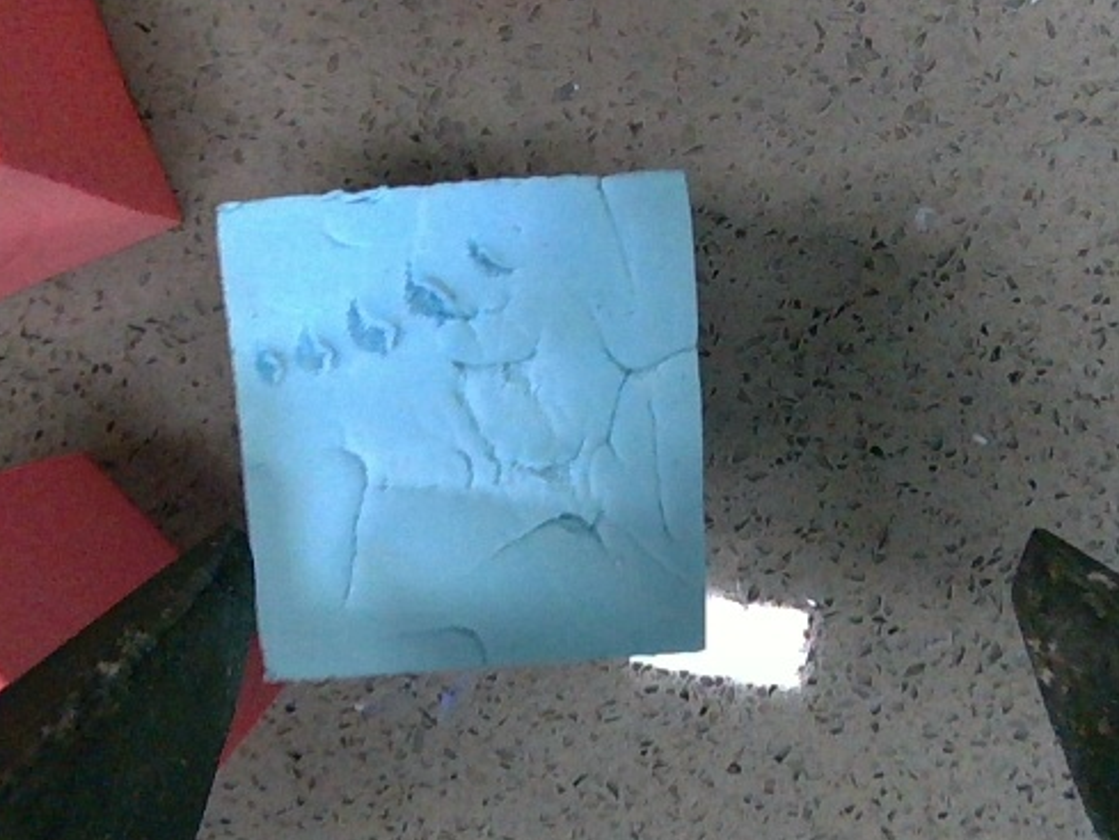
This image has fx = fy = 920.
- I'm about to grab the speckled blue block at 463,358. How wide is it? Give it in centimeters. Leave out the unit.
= 5.4
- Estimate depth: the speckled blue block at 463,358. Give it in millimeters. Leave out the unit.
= 108
